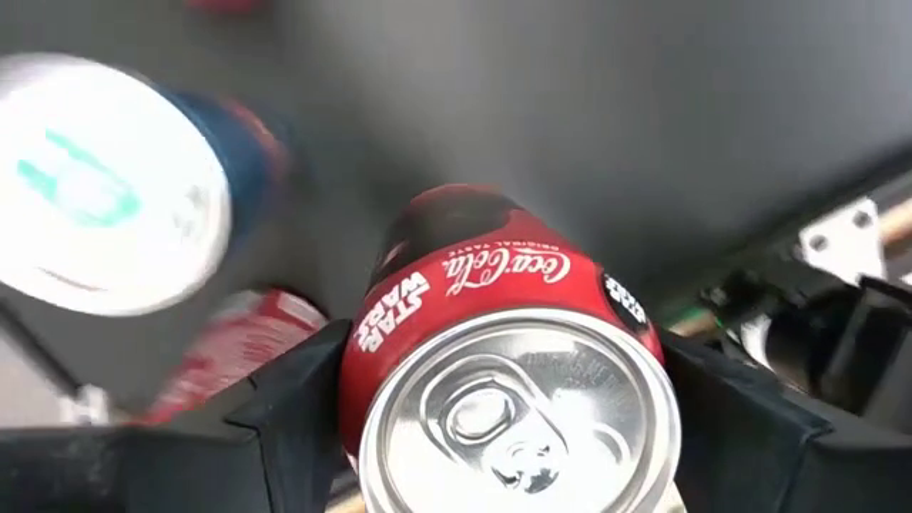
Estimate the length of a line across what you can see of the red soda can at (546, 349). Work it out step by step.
True size ≈ 5.5 cm
Opposite edges: (345, 349), (660, 349)
Size in pixels = 660 − 345 = 315 px
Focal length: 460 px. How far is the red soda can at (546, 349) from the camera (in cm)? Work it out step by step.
Depth = focal length × true size ÷ size in pixels = 460 × 5.5 ÷ 315 = 8.0 cm
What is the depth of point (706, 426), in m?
0.076
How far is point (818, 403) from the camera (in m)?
0.068
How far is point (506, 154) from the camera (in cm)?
25.5
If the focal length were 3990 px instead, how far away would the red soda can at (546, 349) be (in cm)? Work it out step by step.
Depth = focal length × true size ÷ size in pixels = 3990 × 5.5 ÷ 315 = 69.7 cm
